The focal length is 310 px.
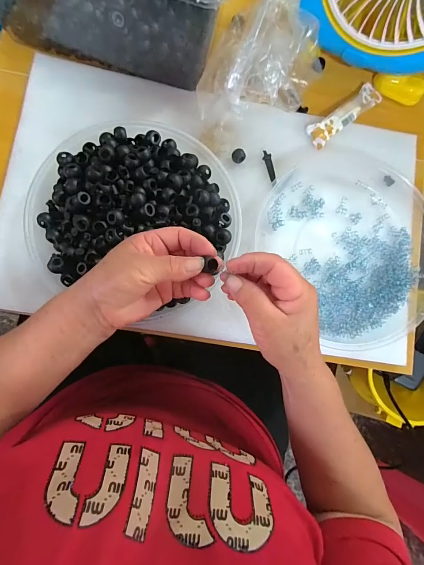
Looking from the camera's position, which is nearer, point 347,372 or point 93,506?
point 93,506

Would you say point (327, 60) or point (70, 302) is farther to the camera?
point (327, 60)

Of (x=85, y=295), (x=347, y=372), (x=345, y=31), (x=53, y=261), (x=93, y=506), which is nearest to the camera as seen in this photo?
(x=93, y=506)

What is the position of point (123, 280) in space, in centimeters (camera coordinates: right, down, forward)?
(-7.1, -0.1, 25.1)

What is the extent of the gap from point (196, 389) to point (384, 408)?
0.378 metres

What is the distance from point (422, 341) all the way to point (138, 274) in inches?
25.66

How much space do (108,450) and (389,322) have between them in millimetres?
354

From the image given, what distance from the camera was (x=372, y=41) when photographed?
397mm

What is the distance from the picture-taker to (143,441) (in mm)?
255

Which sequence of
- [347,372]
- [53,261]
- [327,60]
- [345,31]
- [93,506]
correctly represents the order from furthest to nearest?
[347,372], [327,60], [345,31], [53,261], [93,506]

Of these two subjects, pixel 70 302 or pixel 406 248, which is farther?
pixel 406 248

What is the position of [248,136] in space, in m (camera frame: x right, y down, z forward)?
(0.048, -0.190, 0.409)

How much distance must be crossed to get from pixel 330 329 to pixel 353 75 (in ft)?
1.229

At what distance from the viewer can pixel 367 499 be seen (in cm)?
29.9

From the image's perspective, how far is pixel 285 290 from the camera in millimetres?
248

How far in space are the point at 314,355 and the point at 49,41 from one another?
489mm

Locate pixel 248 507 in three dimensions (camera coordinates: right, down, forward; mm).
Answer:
(27, 167, 233)

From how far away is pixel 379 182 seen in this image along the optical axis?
42.3 cm

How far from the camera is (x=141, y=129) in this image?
0.363 metres

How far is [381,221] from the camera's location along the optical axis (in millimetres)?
416

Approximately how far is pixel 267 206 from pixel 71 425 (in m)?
0.317

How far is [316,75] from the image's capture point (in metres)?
0.448

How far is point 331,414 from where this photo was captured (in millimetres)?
287
